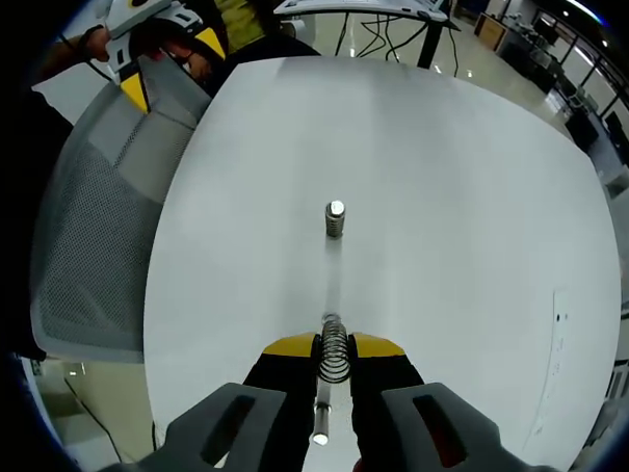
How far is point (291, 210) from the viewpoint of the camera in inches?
9.01

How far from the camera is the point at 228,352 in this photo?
7.35 inches

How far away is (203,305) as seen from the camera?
8.01 inches

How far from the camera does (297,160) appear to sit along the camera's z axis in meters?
0.249

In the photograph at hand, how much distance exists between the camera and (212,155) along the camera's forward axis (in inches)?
10.40

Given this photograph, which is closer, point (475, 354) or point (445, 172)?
point (475, 354)

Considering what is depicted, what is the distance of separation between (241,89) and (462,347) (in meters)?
0.491

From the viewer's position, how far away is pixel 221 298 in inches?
8.05

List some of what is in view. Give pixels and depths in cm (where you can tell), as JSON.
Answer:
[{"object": "grey mesh chair", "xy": [94, 225]}, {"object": "spring", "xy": [333, 354], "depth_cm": 10.1}, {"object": "pin", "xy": [335, 219], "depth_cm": 16.8}]

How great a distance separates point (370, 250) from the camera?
8.29 inches

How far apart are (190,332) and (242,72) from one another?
453mm

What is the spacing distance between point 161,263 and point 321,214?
0.202 meters

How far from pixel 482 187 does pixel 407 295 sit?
186 mm

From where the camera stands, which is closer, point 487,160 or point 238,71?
point 487,160

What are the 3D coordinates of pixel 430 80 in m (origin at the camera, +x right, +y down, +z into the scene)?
(0.219, -0.306, 0.304)

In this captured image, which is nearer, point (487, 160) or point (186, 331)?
point (186, 331)

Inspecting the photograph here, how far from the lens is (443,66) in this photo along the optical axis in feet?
4.886

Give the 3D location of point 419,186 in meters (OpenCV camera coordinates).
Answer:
(0.121, -0.058, 0.230)
